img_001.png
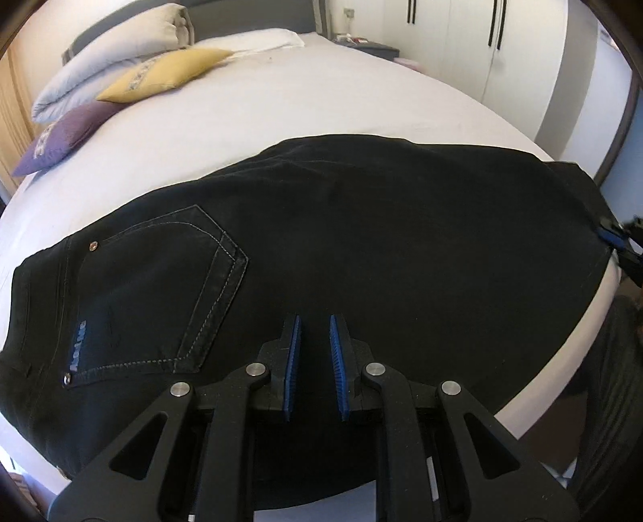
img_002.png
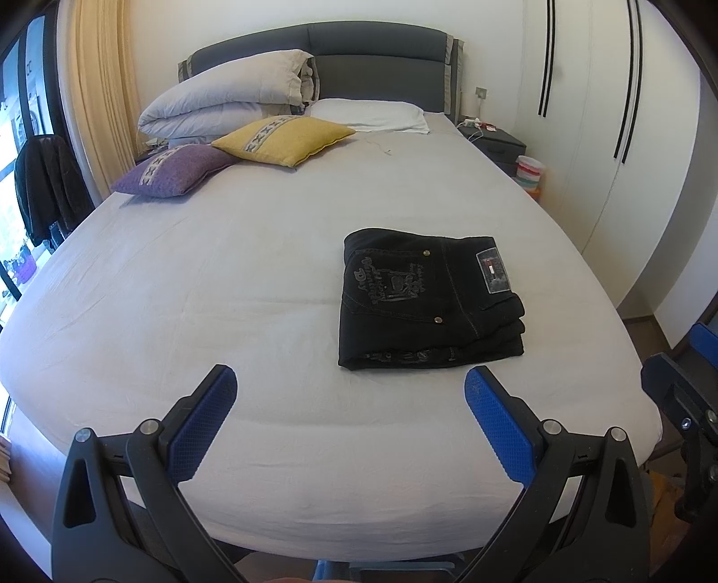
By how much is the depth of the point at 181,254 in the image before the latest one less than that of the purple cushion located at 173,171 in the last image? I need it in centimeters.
56.4 cm
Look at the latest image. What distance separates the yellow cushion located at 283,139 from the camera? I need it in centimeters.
81.1 cm
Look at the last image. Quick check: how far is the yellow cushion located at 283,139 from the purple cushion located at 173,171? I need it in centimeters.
38.2 cm
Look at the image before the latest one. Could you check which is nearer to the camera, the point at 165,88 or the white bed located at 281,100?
The white bed located at 281,100
